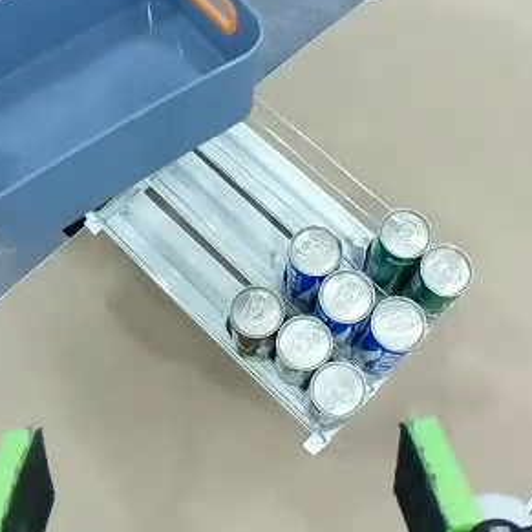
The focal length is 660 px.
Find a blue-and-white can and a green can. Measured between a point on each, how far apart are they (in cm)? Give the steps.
Blue-and-white can: at (393, 333), depth ≈ 57.6 cm
Green can: at (443, 275), depth ≈ 59.4 cm
Gap in the image plane ≈ 7.3 cm
Depth gap = 59.4 − 57.6 = 1.8 cm
Straight-line distance = √(gap in the image plane² + depth gap²) = √(7.3² + 1.8²) = 7.5 cm
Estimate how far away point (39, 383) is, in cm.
72.0
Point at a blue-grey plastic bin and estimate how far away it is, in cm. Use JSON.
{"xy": [105, 68], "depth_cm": 64.0}
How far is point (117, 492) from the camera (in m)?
0.67
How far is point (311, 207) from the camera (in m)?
0.77
